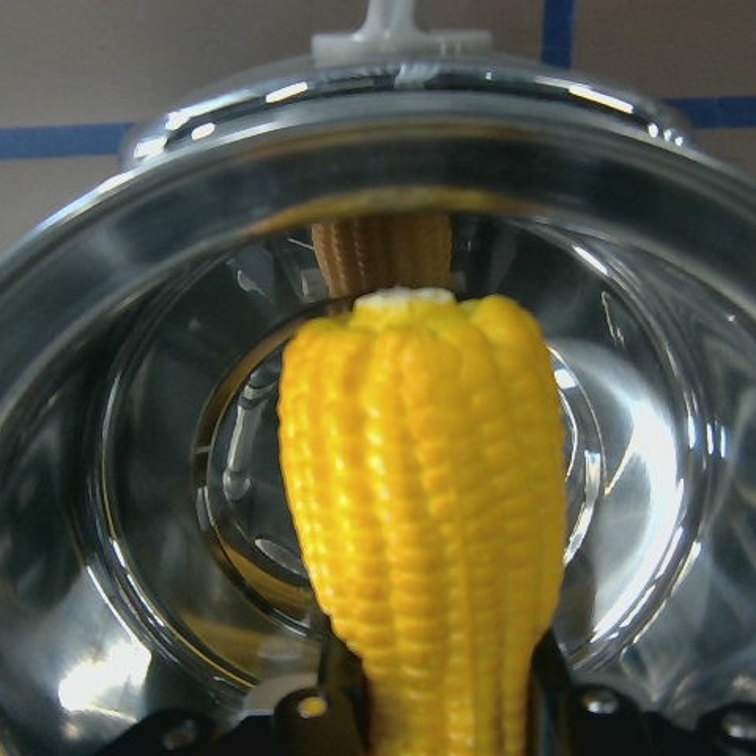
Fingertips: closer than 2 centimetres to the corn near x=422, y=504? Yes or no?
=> no
